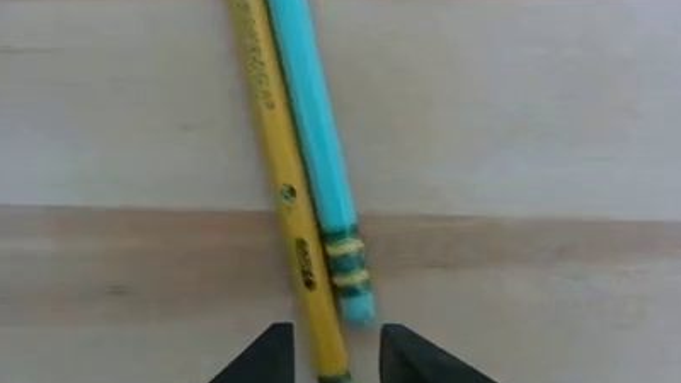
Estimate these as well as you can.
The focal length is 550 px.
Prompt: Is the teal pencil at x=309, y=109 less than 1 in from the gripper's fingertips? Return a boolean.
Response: false

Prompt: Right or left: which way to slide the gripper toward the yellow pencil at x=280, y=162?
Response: left

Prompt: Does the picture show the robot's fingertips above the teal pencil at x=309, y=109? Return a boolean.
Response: false

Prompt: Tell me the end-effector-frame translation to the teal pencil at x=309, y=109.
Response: 0.2 in to the left, 1.7 in up, 0.6 in forward

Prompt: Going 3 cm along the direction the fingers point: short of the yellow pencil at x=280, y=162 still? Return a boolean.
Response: false

